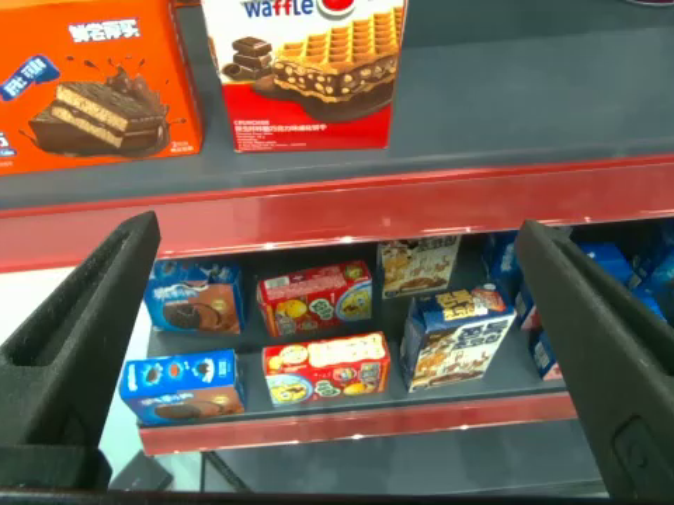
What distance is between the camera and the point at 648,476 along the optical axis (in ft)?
0.266

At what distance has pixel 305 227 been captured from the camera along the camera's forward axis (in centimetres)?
26.3

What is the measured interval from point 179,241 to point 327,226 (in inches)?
3.41

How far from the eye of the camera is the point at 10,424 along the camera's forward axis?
6.3cm

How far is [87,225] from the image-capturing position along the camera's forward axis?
242 mm

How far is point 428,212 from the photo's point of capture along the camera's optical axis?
268 millimetres

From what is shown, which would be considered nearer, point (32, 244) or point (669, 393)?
point (669, 393)

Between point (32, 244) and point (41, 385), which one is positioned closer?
point (41, 385)

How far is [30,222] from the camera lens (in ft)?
0.777

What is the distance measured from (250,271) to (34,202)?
12.73 inches

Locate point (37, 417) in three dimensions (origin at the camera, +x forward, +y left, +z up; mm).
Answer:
(65, 46, -25)

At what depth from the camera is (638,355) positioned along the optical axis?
86 mm

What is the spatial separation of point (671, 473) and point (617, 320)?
29 millimetres

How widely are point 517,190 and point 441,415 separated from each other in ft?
1.180

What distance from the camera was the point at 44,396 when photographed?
0.068m

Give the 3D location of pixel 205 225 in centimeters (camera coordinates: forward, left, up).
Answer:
(25.5, 7.5, 1.6)

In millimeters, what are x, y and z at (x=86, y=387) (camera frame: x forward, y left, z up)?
(82, 47, -26)

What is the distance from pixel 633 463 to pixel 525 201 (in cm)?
20.8

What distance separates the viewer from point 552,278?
0.372ft

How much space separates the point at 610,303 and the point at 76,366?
0.351ft
